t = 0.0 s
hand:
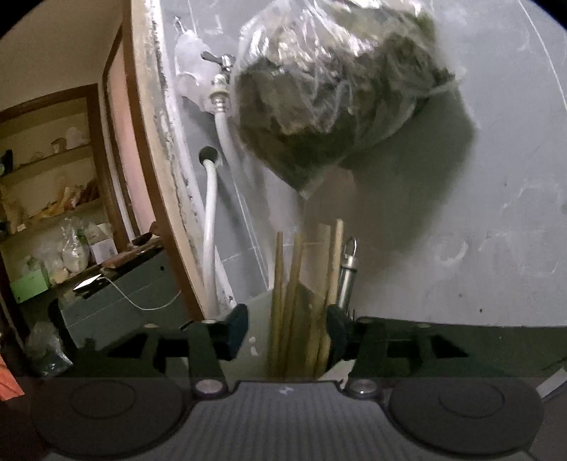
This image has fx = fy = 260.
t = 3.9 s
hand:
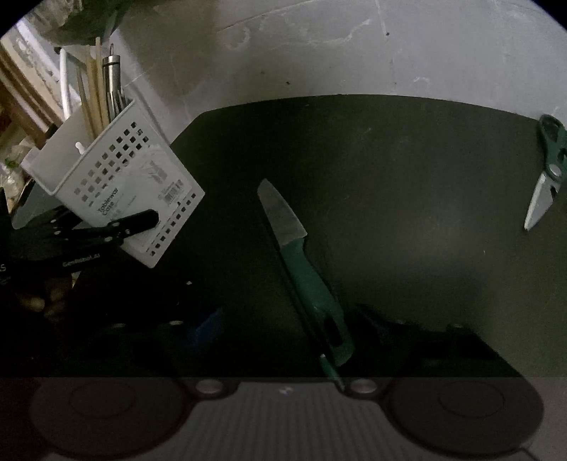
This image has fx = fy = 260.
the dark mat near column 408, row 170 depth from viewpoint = 21.1 cm
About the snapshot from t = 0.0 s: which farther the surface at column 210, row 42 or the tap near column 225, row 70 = the surface at column 210, row 42
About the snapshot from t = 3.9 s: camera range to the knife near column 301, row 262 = 20.3 cm
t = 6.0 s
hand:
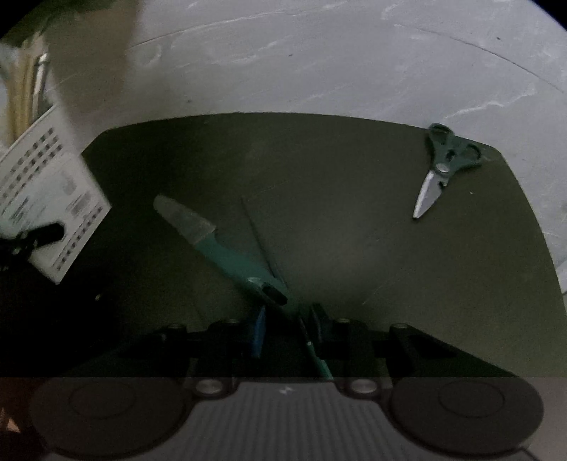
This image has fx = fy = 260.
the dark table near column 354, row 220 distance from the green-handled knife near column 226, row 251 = 11.0 cm
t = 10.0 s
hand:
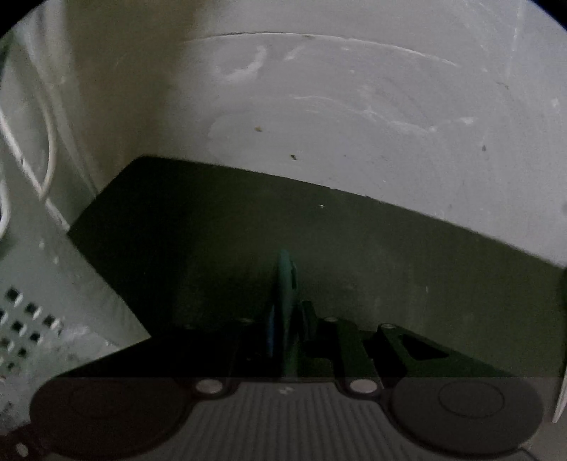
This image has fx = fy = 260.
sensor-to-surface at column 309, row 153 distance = 20.8 cm
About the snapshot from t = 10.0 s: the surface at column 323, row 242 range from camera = 20.4 cm
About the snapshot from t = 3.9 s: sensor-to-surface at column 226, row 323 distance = 20.0 cm
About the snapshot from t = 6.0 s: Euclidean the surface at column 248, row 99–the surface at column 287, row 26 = 12.6 cm
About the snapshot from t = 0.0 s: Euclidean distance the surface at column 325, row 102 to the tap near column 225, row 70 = 26.2 cm
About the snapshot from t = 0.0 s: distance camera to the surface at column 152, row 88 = 44.5 cm
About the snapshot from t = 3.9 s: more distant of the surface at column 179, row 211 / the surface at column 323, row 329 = the surface at column 179, row 211
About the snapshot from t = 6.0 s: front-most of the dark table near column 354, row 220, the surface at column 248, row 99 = the dark table near column 354, row 220
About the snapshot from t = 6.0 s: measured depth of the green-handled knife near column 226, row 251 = 21.0 cm
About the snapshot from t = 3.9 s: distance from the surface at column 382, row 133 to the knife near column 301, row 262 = 16.5 cm
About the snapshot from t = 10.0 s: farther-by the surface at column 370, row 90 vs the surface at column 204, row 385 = 9.2 cm
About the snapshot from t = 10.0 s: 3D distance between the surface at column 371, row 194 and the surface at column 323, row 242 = 6.3 cm
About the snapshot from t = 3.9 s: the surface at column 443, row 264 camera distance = 16.0 cm
